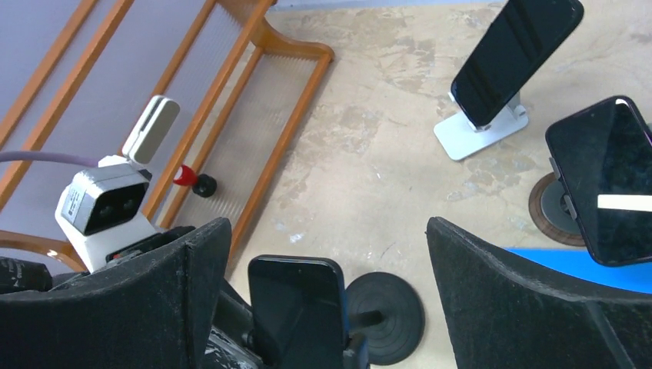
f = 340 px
Can you tell how far the point at <13, 201> is from the camera?
485 millimeters.

What distance is the point at <347, 217> from the camera at?
501 millimeters.

depth from camera for the point at <446, 118>
489 millimeters.

260 millimeters — is the point at <436, 317> closer than that to the camera?
No.

Check if the point at <573, 347> is closer to camera than the point at <50, 250>.
Yes.

depth of the point at <526, 181>
418 millimeters.

